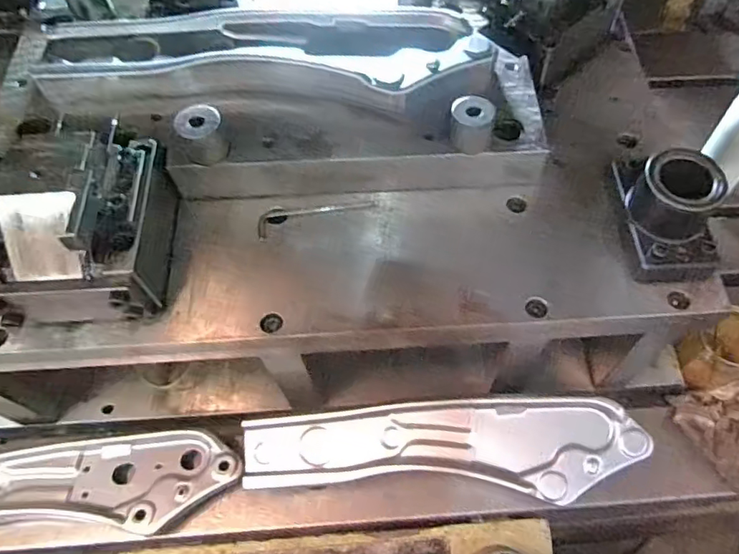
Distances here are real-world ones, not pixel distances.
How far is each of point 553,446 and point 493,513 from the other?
0.12 metres

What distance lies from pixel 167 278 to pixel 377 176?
22.4cm

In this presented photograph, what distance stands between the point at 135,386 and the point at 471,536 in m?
0.44

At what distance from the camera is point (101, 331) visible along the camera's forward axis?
19.20 inches

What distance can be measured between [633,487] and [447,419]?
0.877 ft

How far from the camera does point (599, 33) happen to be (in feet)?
2.10

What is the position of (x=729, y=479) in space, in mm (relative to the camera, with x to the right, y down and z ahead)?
(431, 242, 584)

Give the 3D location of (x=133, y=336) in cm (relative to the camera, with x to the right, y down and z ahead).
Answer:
(-20.4, 5.4, 48.5)

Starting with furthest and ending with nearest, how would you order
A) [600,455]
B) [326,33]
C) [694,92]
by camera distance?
[694,92] > [326,33] > [600,455]

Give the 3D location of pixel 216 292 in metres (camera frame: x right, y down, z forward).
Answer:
(-0.141, 0.017, 0.517)

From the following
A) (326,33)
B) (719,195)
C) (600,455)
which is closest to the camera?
(719,195)

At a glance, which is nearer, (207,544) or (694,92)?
(207,544)

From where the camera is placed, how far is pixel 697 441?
1.975 ft

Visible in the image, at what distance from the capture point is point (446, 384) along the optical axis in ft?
2.11

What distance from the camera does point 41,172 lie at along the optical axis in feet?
1.53

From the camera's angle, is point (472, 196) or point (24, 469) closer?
point (472, 196)

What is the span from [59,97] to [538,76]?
507 millimetres

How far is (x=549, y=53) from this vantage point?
0.60 m

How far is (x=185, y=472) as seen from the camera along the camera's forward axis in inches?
24.26

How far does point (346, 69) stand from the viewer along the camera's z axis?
54.2 cm

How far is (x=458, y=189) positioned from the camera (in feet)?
1.84

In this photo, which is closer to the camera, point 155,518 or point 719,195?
point 719,195

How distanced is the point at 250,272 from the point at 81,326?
0.15 meters
